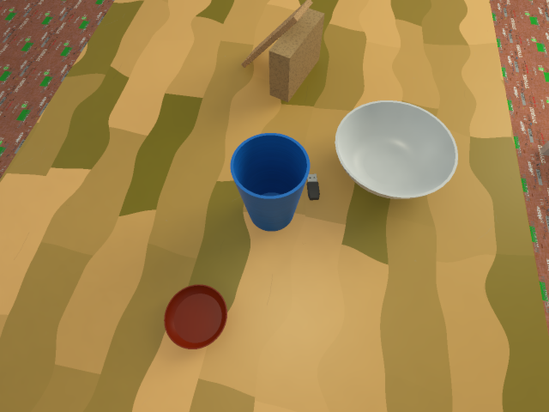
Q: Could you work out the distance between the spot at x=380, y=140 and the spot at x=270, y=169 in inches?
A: roughly 7 inches
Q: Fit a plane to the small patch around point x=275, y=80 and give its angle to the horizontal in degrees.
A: roughly 90 degrees
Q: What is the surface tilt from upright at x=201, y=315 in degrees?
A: roughly 90 degrees
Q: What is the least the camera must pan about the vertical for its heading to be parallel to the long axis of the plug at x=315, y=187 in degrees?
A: roughly 2 degrees
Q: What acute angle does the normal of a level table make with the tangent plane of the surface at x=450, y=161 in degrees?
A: roughly 24 degrees
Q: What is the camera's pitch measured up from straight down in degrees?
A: roughly 28 degrees
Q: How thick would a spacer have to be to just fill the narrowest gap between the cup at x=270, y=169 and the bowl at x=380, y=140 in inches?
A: roughly 2 inches
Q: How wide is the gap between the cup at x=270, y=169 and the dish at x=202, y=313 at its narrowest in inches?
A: roughly 3 inches
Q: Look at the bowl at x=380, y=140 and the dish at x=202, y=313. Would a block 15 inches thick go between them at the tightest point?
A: no
